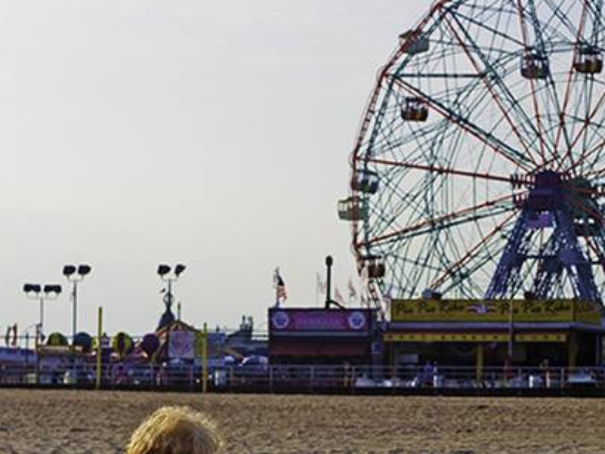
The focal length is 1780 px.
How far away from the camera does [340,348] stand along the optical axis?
205ft

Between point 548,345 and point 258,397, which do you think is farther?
point 548,345

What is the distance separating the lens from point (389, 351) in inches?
2413

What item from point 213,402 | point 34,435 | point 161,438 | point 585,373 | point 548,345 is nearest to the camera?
point 161,438

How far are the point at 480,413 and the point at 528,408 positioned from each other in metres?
2.99

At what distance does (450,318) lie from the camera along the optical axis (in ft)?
195

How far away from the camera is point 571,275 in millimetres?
58968

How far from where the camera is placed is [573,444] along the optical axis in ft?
60.6

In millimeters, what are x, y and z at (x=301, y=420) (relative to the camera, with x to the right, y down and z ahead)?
(-23, 2783, 25553)

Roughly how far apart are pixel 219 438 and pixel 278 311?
56103 mm

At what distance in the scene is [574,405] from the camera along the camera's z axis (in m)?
34.1

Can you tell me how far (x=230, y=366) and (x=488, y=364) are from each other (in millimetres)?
9419

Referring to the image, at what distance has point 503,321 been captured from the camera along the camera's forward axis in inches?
2305

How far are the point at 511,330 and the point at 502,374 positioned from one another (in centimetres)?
511

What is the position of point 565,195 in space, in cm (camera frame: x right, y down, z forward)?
(829, -98, 5586)

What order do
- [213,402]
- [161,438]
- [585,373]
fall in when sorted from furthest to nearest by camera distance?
1. [585,373]
2. [213,402]
3. [161,438]

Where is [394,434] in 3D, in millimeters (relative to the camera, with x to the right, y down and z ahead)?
(1082, 2448, 20982)

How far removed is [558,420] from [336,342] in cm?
3665

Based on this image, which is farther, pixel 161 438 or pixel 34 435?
pixel 34 435

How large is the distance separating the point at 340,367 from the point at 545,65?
12007 mm

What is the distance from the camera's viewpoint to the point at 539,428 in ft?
75.4

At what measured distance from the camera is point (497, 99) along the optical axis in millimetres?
56883

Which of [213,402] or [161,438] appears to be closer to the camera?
[161,438]
